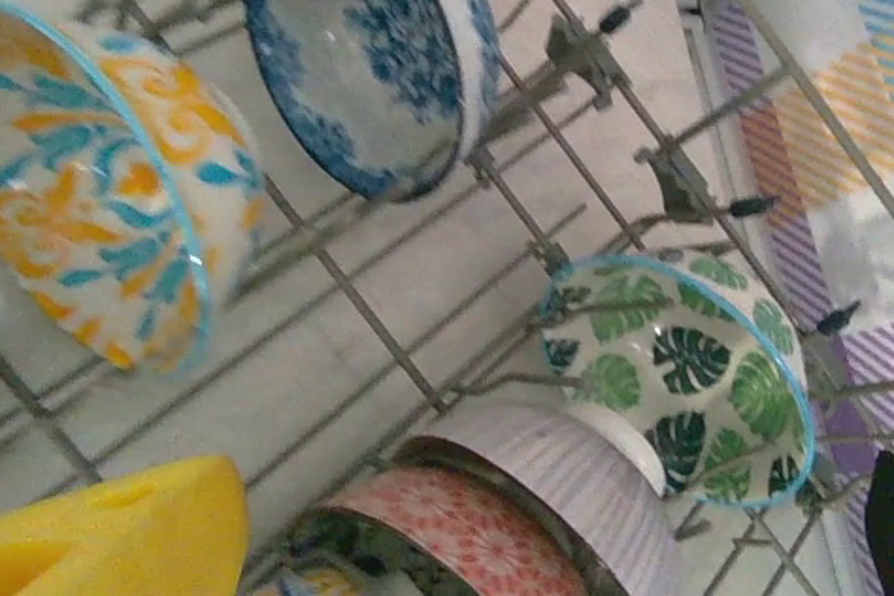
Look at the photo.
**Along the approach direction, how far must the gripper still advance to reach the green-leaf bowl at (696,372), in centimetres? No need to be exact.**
21 cm

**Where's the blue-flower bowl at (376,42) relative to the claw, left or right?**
Left

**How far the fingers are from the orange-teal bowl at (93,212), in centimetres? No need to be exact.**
24 cm

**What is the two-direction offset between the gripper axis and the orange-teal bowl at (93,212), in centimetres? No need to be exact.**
Left: 17 cm / down: 4 cm

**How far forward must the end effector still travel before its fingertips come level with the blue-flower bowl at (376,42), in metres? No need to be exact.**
0.25 m

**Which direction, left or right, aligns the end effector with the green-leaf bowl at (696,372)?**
Right

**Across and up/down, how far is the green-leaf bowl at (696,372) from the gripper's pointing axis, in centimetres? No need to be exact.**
Right: 7 cm / down: 14 cm

